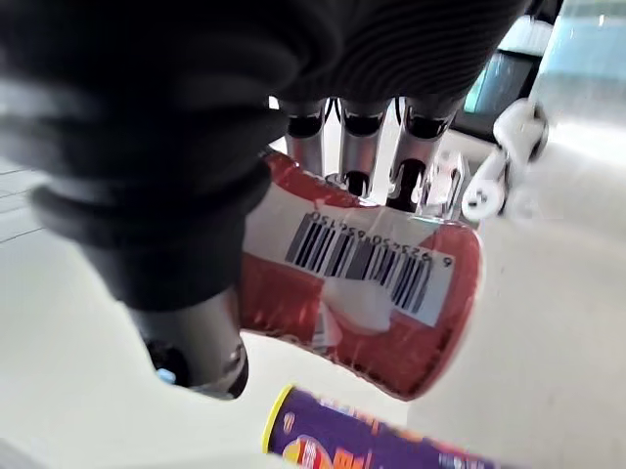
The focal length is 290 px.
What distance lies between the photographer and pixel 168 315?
2.43 inches

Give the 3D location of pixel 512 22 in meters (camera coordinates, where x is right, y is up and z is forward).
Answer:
(0.049, 0.053, 0.069)

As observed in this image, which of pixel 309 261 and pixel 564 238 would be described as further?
pixel 564 238

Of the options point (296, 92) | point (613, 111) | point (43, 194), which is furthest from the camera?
point (613, 111)

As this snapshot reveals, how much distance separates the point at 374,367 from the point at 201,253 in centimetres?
6.3

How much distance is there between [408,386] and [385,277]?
0.108 feet

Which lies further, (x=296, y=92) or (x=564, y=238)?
(x=564, y=238)

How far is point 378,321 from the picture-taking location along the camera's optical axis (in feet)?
0.288

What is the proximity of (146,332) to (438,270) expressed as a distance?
0.256 feet

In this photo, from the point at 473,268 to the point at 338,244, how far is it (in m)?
0.040

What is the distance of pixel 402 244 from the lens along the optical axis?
0.089 meters

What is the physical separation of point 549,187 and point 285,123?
34.3cm

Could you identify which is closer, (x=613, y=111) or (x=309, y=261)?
(x=309, y=261)

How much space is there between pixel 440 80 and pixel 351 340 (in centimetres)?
7.7

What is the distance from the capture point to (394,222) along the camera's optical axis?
0.304ft

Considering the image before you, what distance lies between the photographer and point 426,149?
0.454 ft

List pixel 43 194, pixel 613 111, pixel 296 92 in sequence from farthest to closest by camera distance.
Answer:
pixel 613 111 > pixel 296 92 > pixel 43 194

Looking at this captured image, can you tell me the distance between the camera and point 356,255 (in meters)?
0.090

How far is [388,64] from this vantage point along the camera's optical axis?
0.236 ft

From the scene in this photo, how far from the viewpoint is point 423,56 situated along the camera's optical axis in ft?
0.228

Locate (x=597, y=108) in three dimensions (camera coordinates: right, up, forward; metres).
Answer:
(0.261, 0.123, 0.260)

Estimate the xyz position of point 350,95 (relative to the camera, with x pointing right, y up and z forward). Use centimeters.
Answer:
(1.3, 4.3, 8.5)

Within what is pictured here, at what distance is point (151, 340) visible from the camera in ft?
0.223
